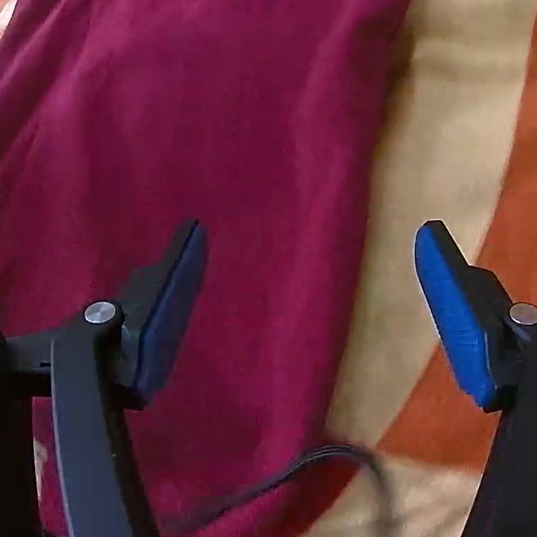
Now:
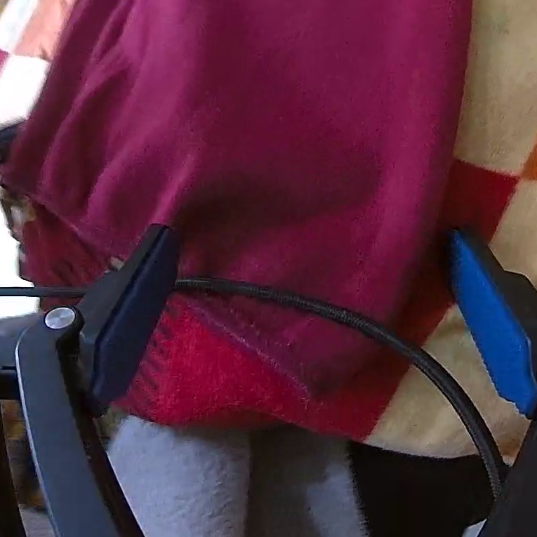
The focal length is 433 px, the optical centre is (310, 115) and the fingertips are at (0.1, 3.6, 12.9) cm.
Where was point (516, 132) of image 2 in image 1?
[376, 412]
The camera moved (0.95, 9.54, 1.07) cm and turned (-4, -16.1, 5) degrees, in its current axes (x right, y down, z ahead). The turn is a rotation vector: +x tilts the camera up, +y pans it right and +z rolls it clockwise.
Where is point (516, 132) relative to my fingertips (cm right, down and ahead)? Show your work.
In image 1: (376, 412)
Lens distortion: too large to triangulate
Depth ≈ 11.7 cm
Right of the camera ≈ 6.1 cm
Down from the camera ≈ 0.5 cm
Offset = (right, down, depth) - fingertips = (6.1, 0.5, 11.7) - (0.1, 3.6, 12.9) = (6.0, -3.1, -1.2) cm
Between the fingers? no
